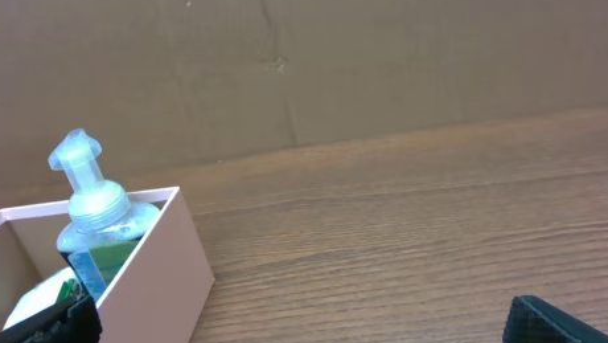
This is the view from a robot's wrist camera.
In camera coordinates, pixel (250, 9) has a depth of 55.6 cm.
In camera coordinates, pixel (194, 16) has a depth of 56.6 cm.
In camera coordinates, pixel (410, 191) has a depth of 47.9 cm.
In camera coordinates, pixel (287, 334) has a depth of 33.2 cm.
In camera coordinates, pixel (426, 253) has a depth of 38.4 cm.
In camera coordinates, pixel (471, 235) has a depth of 39.3 cm.
